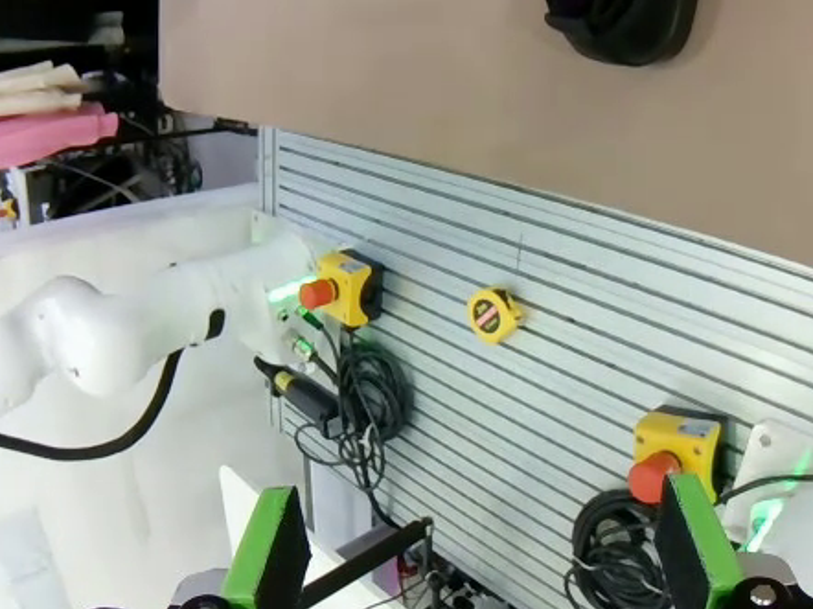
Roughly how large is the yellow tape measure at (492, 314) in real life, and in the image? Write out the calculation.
True size ≈ 5.9 cm
Edges: (476, 292), (508, 335)
Size in the image = √((508 − 476)² + (335 − 292)²) = 54 px
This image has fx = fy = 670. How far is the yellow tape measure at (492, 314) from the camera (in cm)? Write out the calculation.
Depth = focal length × true size / size in the image = 670 × 5.9 / 54 = 73.2 cm
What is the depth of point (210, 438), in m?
2.23
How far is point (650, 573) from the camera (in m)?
0.66
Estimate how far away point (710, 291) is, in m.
0.57
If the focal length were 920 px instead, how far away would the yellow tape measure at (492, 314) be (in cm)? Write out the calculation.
Depth = focal length × true size / size in the image = 920 × 5.9 / 54 = 100.5 cm
